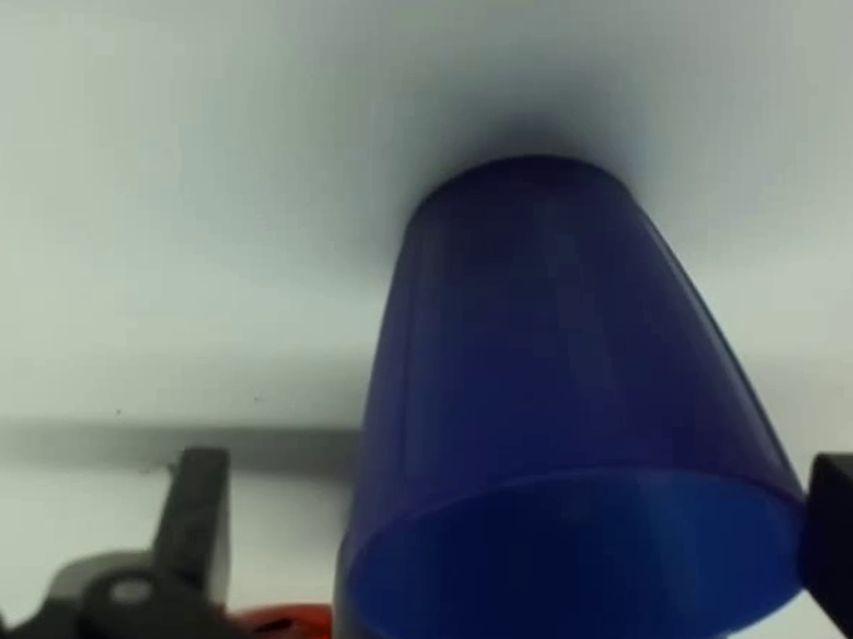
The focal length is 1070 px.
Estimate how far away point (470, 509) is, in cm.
21.6
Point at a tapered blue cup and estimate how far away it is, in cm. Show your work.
Pixel: (554, 397)
Endpoints: (364, 410), (801, 487)
Size in the image = √((801 - 364)² + (487 - 410)²) = 444 px
Actual size ≈ 6.9 cm
Depth = focal length · actual size / size in the image = 1070 · 6.9 / 444 = 16.6 cm
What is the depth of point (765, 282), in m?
0.240
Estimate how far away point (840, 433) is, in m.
0.289
